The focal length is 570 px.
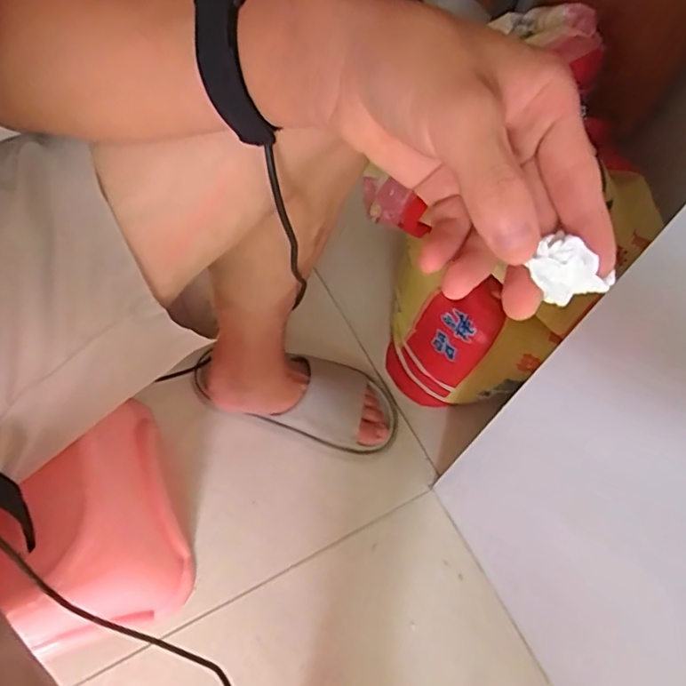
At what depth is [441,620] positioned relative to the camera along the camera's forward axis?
0.661 m

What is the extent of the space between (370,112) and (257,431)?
56.1 centimetres

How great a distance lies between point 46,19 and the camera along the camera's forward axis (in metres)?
0.283

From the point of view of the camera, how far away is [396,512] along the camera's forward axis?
70.4 centimetres

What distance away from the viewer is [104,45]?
275 mm

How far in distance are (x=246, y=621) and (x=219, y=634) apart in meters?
0.031

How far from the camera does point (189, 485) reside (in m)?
0.712

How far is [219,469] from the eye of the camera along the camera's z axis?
72.3 cm

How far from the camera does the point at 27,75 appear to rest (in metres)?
0.288

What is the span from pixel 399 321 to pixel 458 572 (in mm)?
324

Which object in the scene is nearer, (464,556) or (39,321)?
(39,321)

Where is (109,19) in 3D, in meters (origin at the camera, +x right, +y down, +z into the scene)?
(-0.112, -0.155, 0.274)

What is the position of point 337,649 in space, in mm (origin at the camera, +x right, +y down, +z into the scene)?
(-6, 343, 642)

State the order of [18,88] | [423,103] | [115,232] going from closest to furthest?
[423,103] < [18,88] < [115,232]

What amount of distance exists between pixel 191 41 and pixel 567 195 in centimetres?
18.0

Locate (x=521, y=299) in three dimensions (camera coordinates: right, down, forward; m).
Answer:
(0.071, -0.018, 0.230)

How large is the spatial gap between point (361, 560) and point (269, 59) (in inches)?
23.08

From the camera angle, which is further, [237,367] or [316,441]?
[316,441]

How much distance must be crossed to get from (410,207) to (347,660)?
0.506 metres

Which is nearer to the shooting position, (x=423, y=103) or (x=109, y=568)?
(x=423, y=103)

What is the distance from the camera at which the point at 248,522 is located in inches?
27.55

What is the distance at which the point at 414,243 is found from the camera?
2.228 ft

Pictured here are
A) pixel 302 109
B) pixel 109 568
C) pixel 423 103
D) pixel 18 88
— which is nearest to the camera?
pixel 423 103
